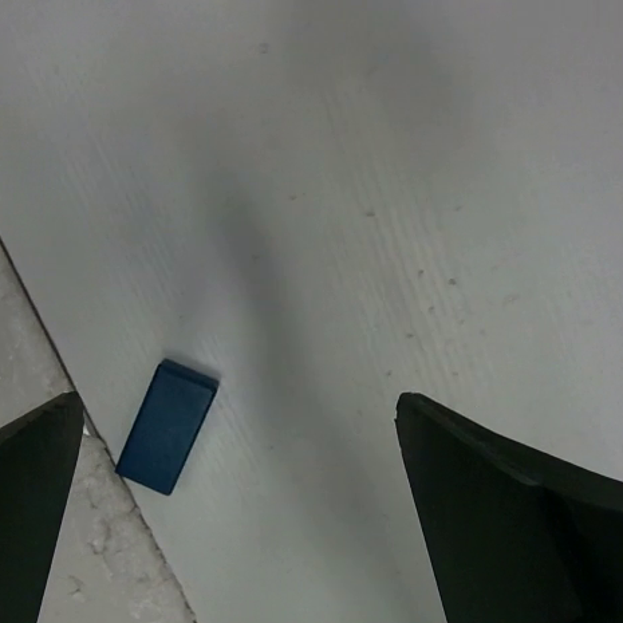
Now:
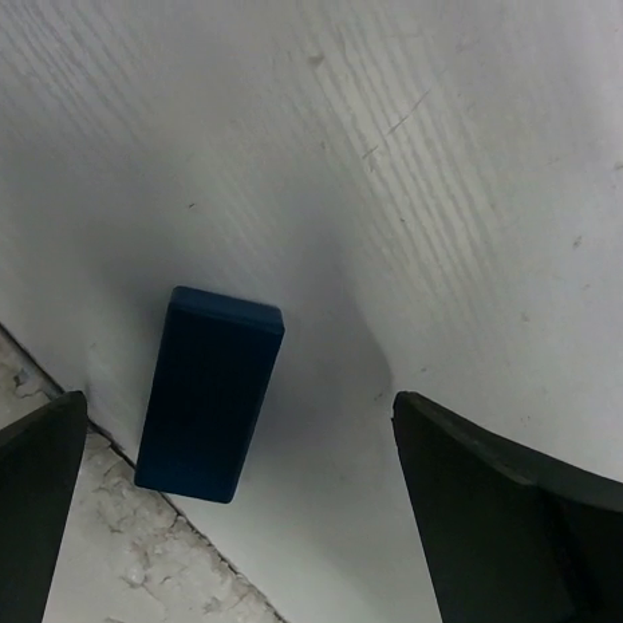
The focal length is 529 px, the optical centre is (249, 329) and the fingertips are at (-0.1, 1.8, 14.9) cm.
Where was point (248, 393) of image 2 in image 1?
[191, 422]
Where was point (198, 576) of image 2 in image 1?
[139, 555]
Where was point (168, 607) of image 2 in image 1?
[113, 575]
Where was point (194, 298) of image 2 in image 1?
[173, 364]
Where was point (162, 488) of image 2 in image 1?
[131, 477]
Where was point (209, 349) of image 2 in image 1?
[175, 392]
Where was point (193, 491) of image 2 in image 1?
[148, 482]
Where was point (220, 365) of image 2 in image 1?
[179, 402]
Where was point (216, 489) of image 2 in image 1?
[162, 483]
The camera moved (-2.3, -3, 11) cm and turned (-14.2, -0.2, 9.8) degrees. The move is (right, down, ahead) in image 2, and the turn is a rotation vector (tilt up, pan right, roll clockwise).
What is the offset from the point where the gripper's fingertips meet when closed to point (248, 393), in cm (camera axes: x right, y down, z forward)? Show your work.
Same point in image 1: (191, 422)
Lens distortion: small
Corrected for the turn = (191, 422) rotated by (14.2, 0.2, -9.8) degrees = (199, 299)
Disparity in y = 299 - 393 = -94 px
Pixels from centre = 299 - 329 = -30 px
Depth = (focal length * move down - pixels from centre * move ahead) / disparity = (529 * (-3) - (-30) * 11) / (-94) = (-1587 - (-330)) / (-94) = -1257 / (-94) = 13.4 cm
Right of the camera = (x - centre x) * depth / focal length = (248 - 249) * 13.4 / 529 = 0.0 cm
Down from the camera = (y - centre y) * depth / focal length = (393 - 329) * 13.4 / 529 = 1.6 cm
From the fingertips = (right, down, depth) - fingertips = (0.0, 1.6, 13.4) - (-0.1, 1.8, 14.9) = (0.1, -0.2, -1.5) cm
Would the fingertips close on that exact spot? maybe
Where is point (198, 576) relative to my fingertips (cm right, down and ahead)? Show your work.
Same point in image 1: (139, 555)
Lens distortion: small
Corrected for the turn = (139, 555) rotated by (14.2, 0.2, -9.8) degrees = (175, 426)
Disparity in y = 426 - 576 = -150 px
Pixels from centre = 426 - 329 = 97 px
Depth = (focal length * move down - pixels from centre * move ahead) / disparity = (529 * (-3) - 97 * 11) / (-150) = (-1587 - 1067) / (-150) = -2654 / (-150) = 17.7 cm
Right of the camera = (x - centre x) * depth / focal length = (198 - 249) * 17.7 / 529 = -1.7 cm
Down from the camera = (y - centre y) * depth / focal length = (576 - 329) * 17.7 / 529 = 8.3 cm
From the fingertips = (right, down, depth) - fingertips = (-1.7, 8.3, 17.7) - (-0.1, 1.8, 14.9) = (-1.6, 6.5, 2.8) cm
Would the fingertips close on that exact spot? no
